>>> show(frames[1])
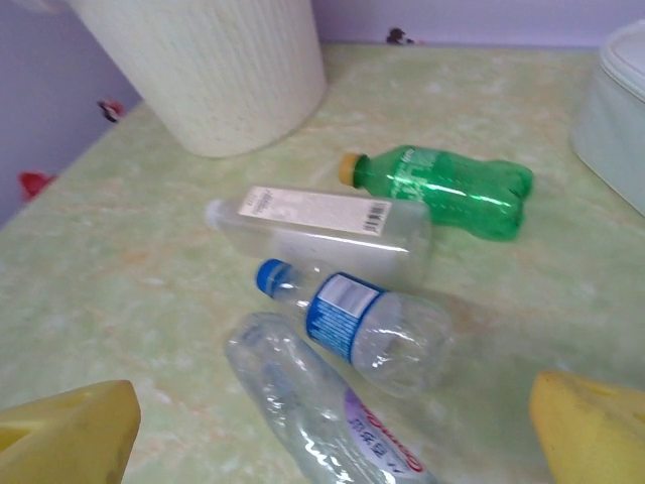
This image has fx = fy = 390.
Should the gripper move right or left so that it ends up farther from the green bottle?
left
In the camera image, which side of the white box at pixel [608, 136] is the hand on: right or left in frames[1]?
left
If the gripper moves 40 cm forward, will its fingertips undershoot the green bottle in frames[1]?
no
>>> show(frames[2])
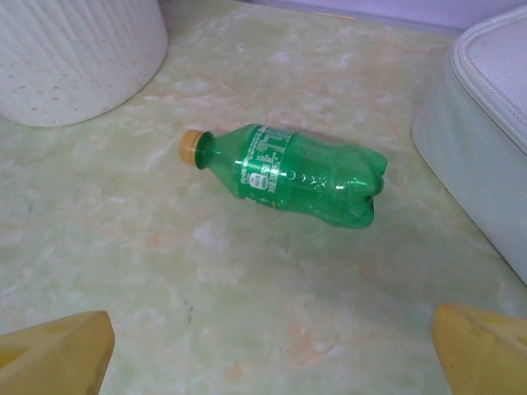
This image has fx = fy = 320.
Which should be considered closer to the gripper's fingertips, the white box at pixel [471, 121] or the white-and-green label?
white-and-green label
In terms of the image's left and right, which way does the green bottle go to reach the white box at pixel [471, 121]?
right
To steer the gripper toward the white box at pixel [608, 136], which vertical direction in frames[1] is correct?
up
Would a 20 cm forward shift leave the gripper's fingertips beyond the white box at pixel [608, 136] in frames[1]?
no
